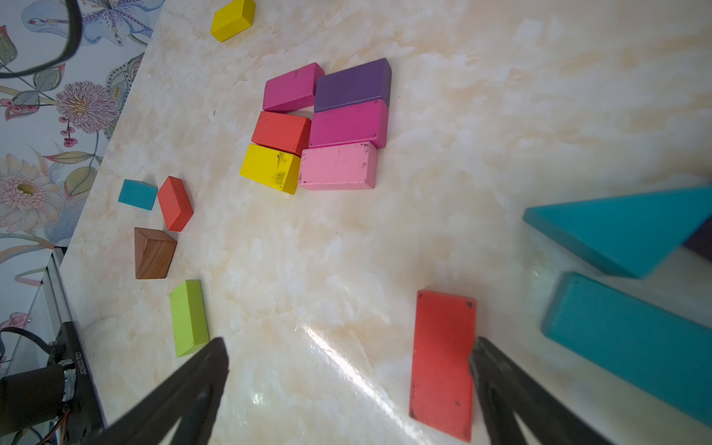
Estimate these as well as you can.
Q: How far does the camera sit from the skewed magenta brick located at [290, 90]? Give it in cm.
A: 22.2 centimetres
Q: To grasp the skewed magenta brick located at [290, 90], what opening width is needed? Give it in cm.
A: 3.3 centimetres
